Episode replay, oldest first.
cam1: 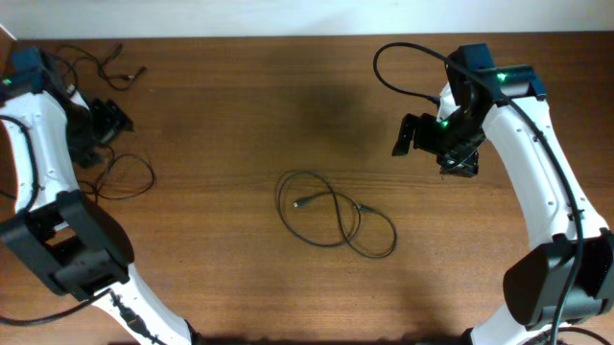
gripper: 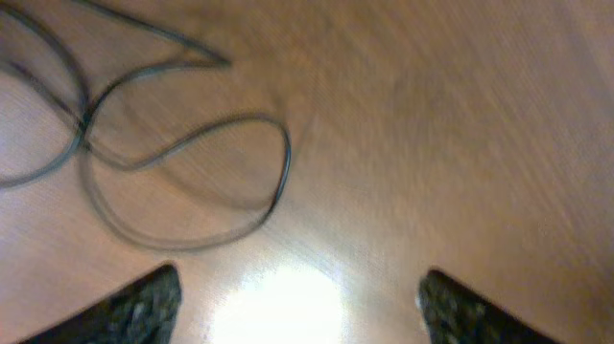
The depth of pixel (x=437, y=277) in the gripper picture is 8.9cm.
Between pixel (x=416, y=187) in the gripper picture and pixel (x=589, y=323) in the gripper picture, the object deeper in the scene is pixel (x=589, y=323) in the gripper picture.
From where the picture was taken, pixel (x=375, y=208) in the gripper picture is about 25.2cm away.
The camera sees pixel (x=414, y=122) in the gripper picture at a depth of 23.3cm.
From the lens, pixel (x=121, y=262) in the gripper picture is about 22.8cm away.
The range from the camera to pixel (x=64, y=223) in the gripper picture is 21.0cm.
